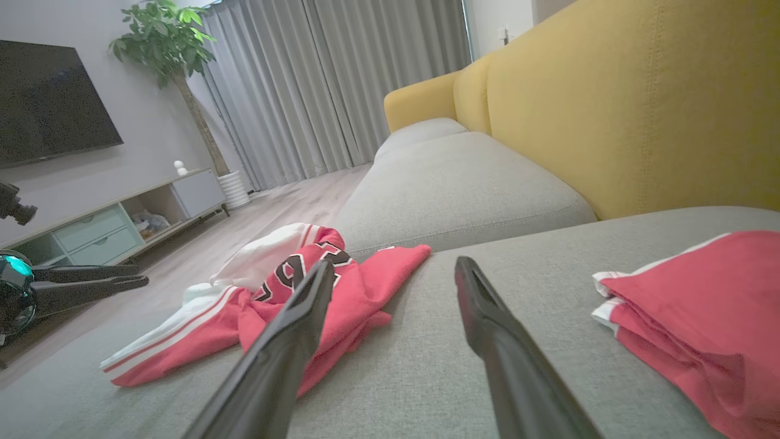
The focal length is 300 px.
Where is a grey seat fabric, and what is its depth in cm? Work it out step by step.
Pixel: (451, 194)
Edges: (339, 212), (550, 173)
Span in the image = √((550 - 339)² + (212 - 173)²) = 215 px
Physical span ≈ 48.8 cm
Distance = focal length × physical span / span in the image = 300 × 48.8 / 215 = 68.1 cm
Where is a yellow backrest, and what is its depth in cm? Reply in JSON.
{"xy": [632, 87], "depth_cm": 41.5}
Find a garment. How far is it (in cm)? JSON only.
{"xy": [247, 302], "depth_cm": 30.1}
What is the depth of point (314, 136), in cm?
356.6
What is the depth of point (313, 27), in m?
3.092
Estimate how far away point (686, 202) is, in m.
0.436
